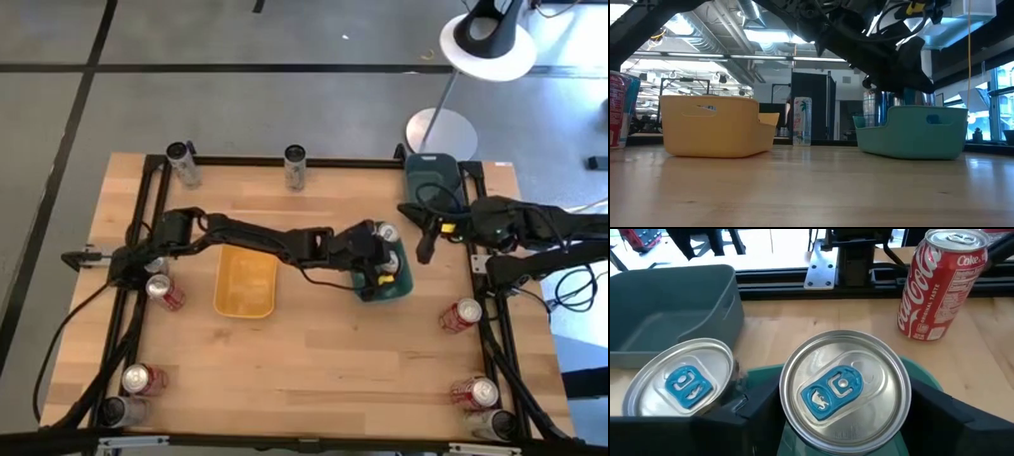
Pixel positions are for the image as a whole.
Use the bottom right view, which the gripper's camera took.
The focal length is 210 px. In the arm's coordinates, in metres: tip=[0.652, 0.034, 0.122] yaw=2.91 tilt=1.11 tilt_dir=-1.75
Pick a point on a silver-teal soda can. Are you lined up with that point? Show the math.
Silver-teal soda can: pixel (843, 389)
Where the gripper would land if lowered vertically: (833, 380)
Gap right in the picture ≈ 0.005 m
Gap up in the picture ≈ -0.019 m
Picture right, in the arm's axes = (cos(yaw), sin(yaw)) = (cos(2.91), sin(2.91)) = (-0.973, 0.230)
Picture up, in the arm's axes = (-sin(yaw), cos(yaw)) = (-0.230, -0.973)
Move = gap right × picture right + gap up × picture up = 0.005 × (-0.973, 0.230) + (-0.019) × (-0.230, -0.973) = (0.000, 0.020) m
Target = tip + move = (0.652, 0.034) + (0.000, 0.020) = (0.652, 0.054) m
Length of the move = √(0.000² + 0.020²) = 0.02000 m
Lined up (within 0.02 m)? 0.02000 ≥ 0.02, so no
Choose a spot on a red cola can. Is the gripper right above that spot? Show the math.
Red cola can: pixel (938, 282)
Where the gripper would land if lowered vertically: (833, 380)
Gap right in the picture ≈ 0.111 m
Gap up in the picture ≈ 0.121 m
Picture right, in the arm's axes = (cos(yaw), sin(yaw)) = (cos(2.91), sin(2.91)) = (-0.973, 0.230)
Picture up, in the arm's axes = (-sin(yaw), cos(yaw)) = (-0.230, -0.973)
Move = gap right × picture right + gap up × picture up = 0.111 × (-0.973, 0.230) + 0.121 × (-0.230, -0.973) = (-0.136, -0.092) m
Target = tip + move = (0.652, 0.034) + (-0.136, -0.092) = (0.516, -0.058) m
Length of the move = √((-0.136)² + (-0.092)²) = 0.164 m
Lined up (within 0.02 m)? 0.164 ≥ 0.02, so no
